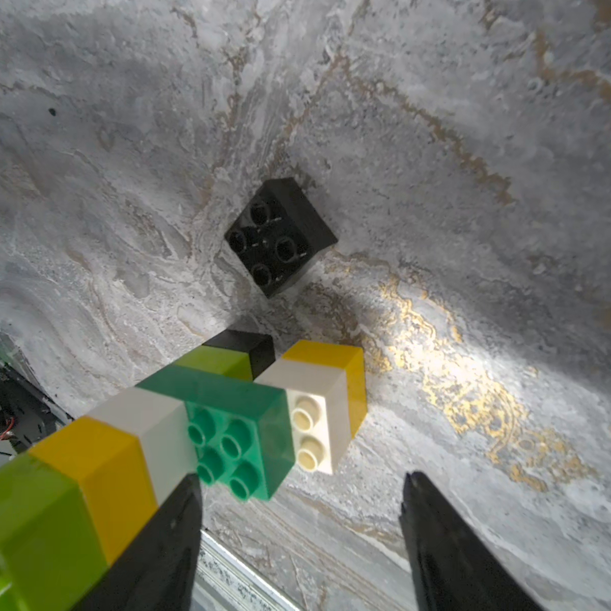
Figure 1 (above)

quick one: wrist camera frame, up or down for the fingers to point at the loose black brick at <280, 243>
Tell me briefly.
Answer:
Up, toward the loose black brick at <280, 243>.
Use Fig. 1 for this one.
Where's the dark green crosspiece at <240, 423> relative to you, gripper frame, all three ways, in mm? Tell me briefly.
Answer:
The fingertips need to go 23 millimetres left, 4 millimetres up and 20 millimetres forward.
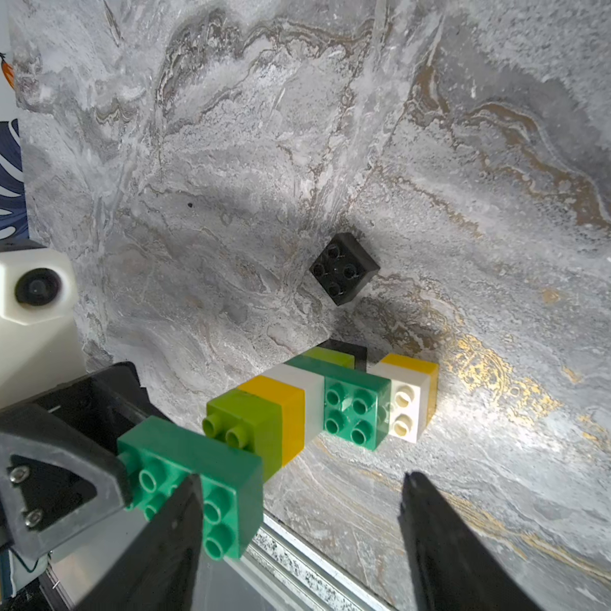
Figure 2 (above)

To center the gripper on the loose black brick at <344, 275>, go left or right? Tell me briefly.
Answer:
That's right.
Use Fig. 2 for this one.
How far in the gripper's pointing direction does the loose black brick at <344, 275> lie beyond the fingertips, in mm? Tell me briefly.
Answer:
Looks like 135 millimetres.
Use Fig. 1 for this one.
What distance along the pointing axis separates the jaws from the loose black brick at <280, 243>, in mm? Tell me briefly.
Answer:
Something like 60 millimetres.
